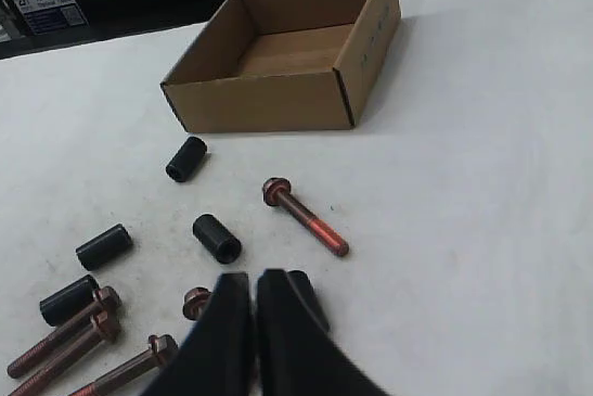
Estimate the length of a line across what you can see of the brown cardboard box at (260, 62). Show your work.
True span ≈ 17.6 cm
Opposite edges: (165, 79), (389, 41)
Span in the image = √((389 - 165)² + (79 - 41)²) = 227 px
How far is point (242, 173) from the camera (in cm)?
36.7
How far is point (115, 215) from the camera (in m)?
0.382
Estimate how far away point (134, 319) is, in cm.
30.3
